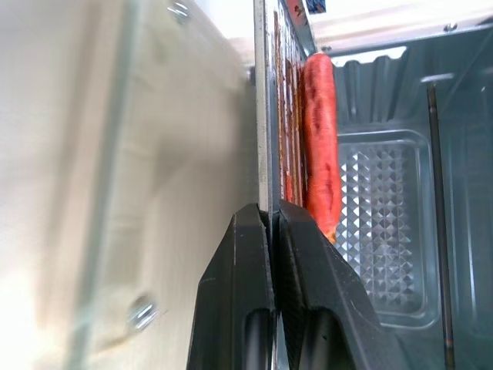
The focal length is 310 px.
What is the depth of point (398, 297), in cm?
28.2
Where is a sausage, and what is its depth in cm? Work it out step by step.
Pixel: (324, 193)
Edge pixels: (305, 149), (338, 148)
Size in the image = sqrt((338 - 305)^2 + (149 - 148)^2) = 33 px
Actual size ≈ 1.5 cm
Depth = focal length * actual size / size in the image = 310 * 1.5 / 33 = 14.1 cm
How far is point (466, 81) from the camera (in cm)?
24.3
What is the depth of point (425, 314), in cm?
27.1
